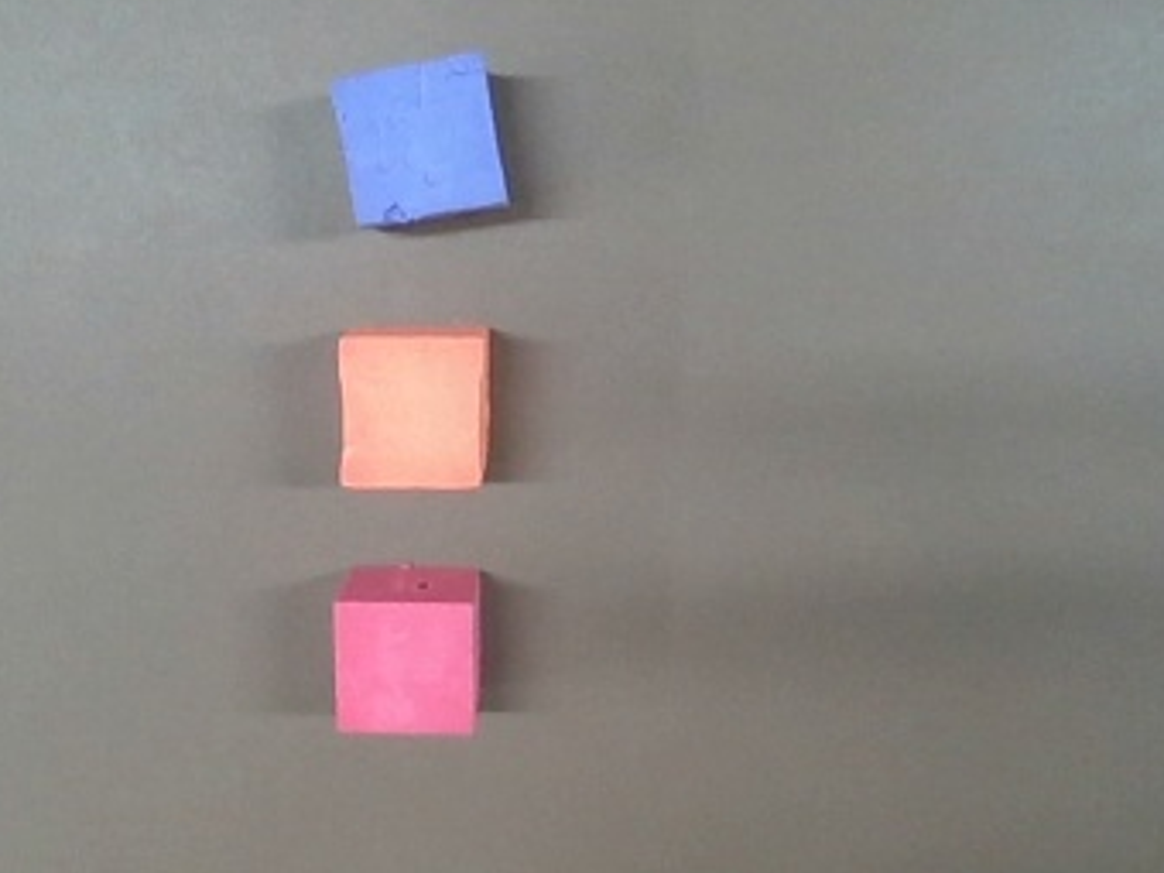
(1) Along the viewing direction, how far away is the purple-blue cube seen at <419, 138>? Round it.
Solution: 53 cm.
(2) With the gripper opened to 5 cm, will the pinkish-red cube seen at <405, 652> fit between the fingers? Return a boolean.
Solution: False
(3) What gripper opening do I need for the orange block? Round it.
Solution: 6 cm.
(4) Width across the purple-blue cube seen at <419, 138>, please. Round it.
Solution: 6 cm.
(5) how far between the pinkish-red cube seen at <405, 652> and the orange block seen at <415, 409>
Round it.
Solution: 10 cm.
